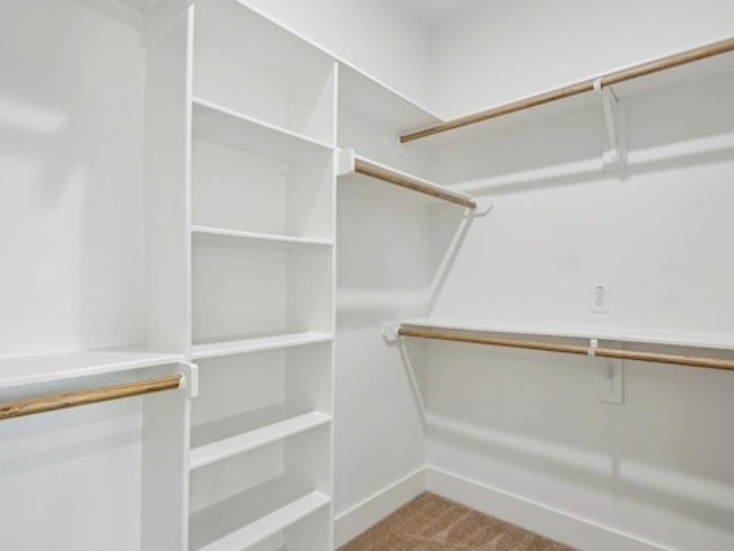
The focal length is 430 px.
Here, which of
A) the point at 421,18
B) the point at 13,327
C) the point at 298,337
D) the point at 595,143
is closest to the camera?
the point at 13,327

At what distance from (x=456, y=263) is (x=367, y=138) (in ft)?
2.67

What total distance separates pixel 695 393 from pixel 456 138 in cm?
159

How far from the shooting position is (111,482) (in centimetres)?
125

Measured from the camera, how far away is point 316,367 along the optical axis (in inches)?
63.1

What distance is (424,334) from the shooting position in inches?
80.9

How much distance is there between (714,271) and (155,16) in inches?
82.1

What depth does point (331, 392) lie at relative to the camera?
1.55 m

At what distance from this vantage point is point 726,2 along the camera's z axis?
5.21 feet

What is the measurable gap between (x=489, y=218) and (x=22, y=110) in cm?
187

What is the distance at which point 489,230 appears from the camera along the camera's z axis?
2.21m

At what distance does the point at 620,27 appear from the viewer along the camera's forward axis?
72.7 inches

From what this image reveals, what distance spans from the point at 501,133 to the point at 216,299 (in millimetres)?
1597

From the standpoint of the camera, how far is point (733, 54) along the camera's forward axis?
1.42m

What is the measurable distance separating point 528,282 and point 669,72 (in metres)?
0.99

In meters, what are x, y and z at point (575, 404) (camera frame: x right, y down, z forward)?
(0.95, 0.59, 1.91)

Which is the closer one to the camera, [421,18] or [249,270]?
[249,270]

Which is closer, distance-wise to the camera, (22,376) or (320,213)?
(22,376)

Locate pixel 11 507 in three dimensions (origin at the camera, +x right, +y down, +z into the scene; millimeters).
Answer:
(-887, 582, 1089)

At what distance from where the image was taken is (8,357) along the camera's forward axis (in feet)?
3.57

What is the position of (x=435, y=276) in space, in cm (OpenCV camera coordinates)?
(40, 1, 242)

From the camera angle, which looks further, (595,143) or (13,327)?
(595,143)

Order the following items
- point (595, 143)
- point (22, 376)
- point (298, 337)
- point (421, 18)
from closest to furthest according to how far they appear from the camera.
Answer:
point (22, 376), point (298, 337), point (595, 143), point (421, 18)
